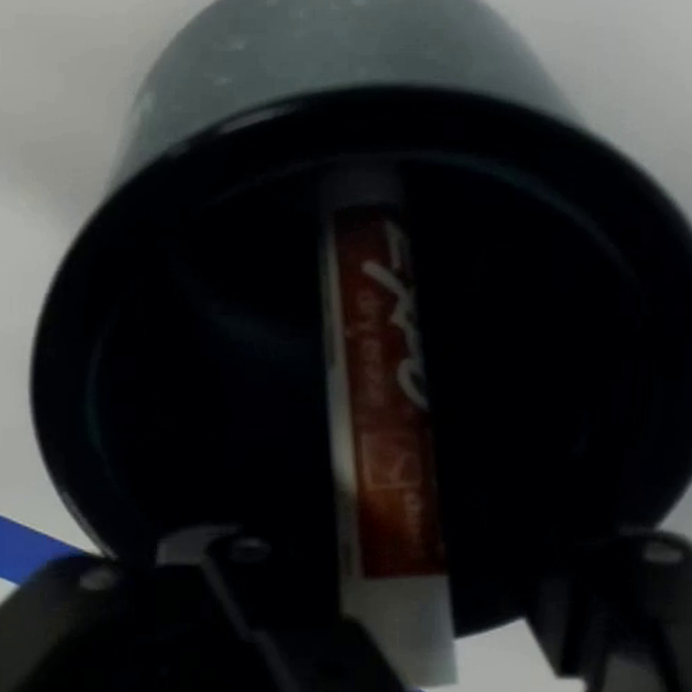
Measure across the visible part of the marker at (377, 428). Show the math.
Physical span ≈ 1.7 cm
Endpoints: (330, 433), (432, 424)
Span in the image = √((432 - 330)² + (433 - 424)²) = 102 px
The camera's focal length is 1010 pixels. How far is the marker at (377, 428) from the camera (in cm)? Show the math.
Distance = focal length × physical span / span in the image = 1010 × 1.7 / 102 = 16.8 cm
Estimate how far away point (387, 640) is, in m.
0.16
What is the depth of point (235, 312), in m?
0.22
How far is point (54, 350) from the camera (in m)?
0.14
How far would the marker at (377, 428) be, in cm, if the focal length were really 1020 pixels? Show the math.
Distance = focal length × physical span / span in the image = 1020 × 1.7 / 102 = 17.0 cm
